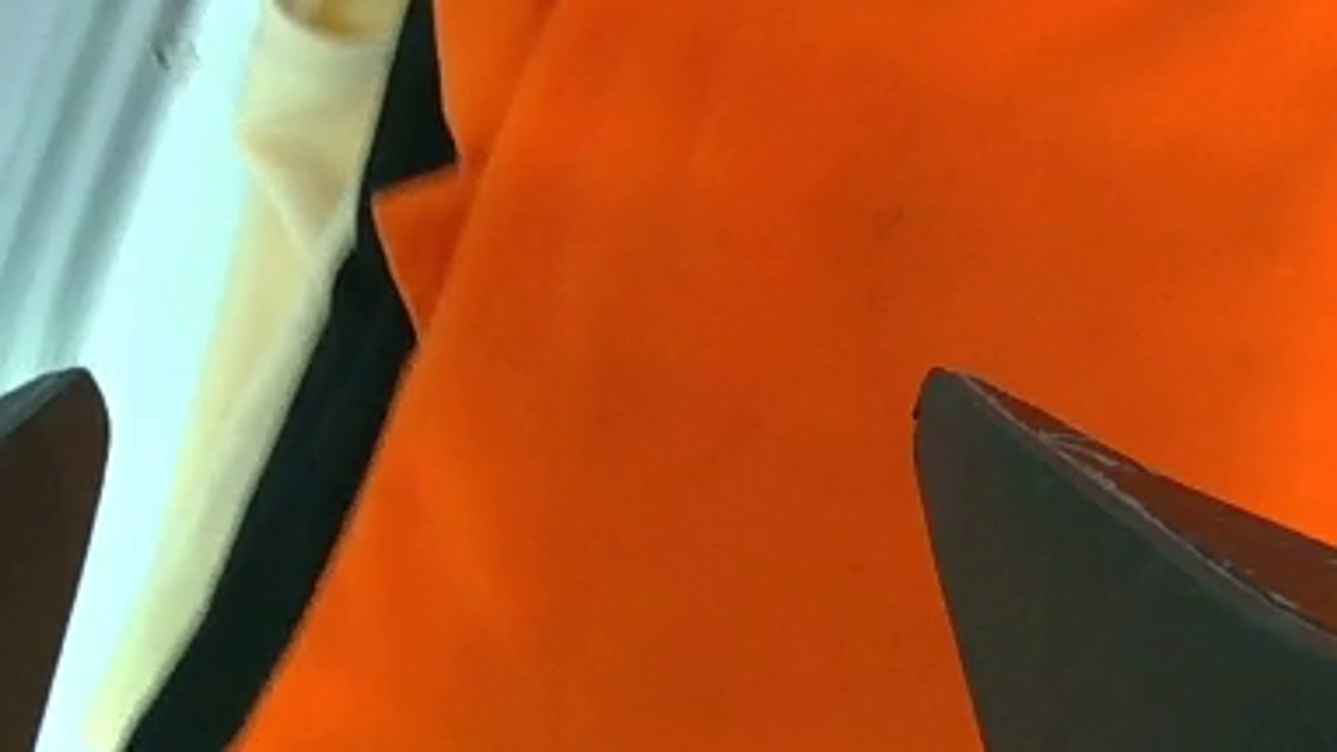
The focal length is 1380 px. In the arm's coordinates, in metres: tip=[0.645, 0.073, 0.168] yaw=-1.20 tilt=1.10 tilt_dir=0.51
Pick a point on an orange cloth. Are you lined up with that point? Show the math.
Orange cloth: pixel (1177, 103)
Spot straight below the gripper: (636, 438)
Error right in the image ≈ 0.083 m
Error up in the image ≈ 0.047 m
Image right, in the arm's axes = (cos(yaw), sin(yaw)) = (cos(-1.20), sin(-1.20)) = (0.362, -0.932)
Image up, in the arm's axes = (-sin(yaw), cos(yaw)) = (0.932, 0.362)
Move = error right × image right + error up × image up = 0.083 × (0.362, -0.932) + 0.047 × (0.932, 0.362) = (0.074, -0.060) m
New position = tip + move = (0.645, 0.073) + (0.074, -0.060) = (0.719, 0.013) m
Distance to move = √(0.074² + (-0.060)²) = 0.095 m
Lined up (within 0.02 m)? 0.095 ≥ 0.02, so no
